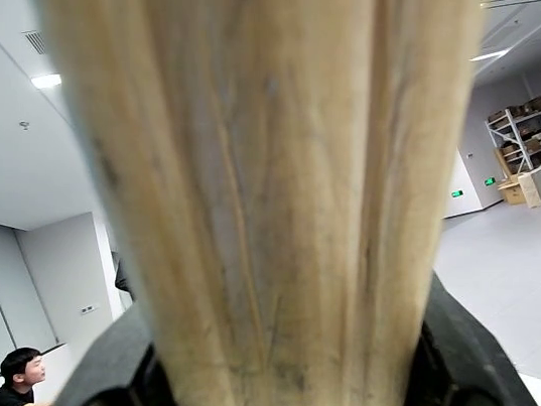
**Determine the distance from the spot at pixel (x=200, y=400) to the spot at pixel (x=265, y=99). (in meters) No need to be exact. Tell me briefly.**
The distance from the spot at pixel (x=200, y=400) to the spot at pixel (x=265, y=99) is 0.06 m.

**What depth does the camera see the spot at pixel (x=180, y=34) at? (in meters) No need to be exact. Tell me briefly.**
The camera sees the spot at pixel (x=180, y=34) at a depth of 0.04 m.

**What's the spatial distance between the spot at pixel (x=59, y=70) and the spot at pixel (x=278, y=391)? (in meters) No need to be exact. Tell me briefly.**
The spot at pixel (x=59, y=70) and the spot at pixel (x=278, y=391) are 0.06 m apart.

